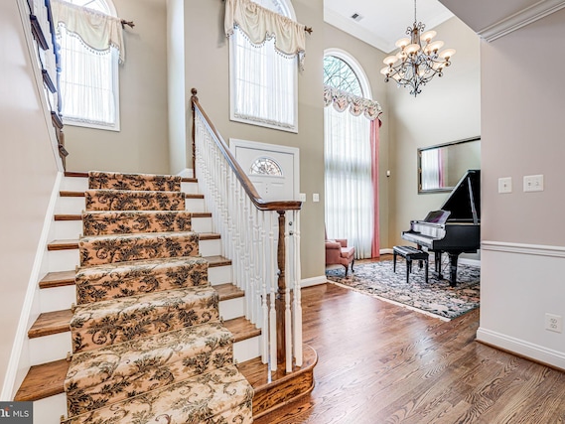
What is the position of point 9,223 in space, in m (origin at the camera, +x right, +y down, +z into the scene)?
(-1.29, 0.06, 1.28)

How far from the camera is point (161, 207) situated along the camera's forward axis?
263 cm

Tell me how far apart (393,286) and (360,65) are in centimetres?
506

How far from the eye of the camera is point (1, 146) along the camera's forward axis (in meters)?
1.22

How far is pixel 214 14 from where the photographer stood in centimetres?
343

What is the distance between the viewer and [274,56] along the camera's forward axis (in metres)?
4.02

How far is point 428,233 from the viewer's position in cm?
413

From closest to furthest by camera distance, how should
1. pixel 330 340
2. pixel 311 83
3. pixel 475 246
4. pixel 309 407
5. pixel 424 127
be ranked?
pixel 309 407 → pixel 330 340 → pixel 475 246 → pixel 311 83 → pixel 424 127

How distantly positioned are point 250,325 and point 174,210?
4.68 ft

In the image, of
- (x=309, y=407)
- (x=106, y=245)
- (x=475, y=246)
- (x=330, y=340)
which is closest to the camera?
(x=309, y=407)

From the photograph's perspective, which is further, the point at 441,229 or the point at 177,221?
the point at 441,229

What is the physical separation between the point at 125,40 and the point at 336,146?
4.07 m

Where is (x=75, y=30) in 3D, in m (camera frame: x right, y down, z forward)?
(-2.52, -2.21, 3.30)

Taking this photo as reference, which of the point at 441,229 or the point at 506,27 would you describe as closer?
the point at 506,27

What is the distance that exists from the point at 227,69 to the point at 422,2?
4.37 metres

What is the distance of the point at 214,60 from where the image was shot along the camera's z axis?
11.4 feet

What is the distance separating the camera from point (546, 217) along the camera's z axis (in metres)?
2.00

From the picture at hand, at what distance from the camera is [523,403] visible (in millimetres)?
1618

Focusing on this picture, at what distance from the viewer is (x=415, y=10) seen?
5445 mm

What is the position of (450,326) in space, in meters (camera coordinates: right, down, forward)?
(1.64, 1.12, 2.66)

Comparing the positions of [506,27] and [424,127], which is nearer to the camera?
[506,27]

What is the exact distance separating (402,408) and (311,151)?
3.43m

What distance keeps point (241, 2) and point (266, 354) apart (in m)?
4.06
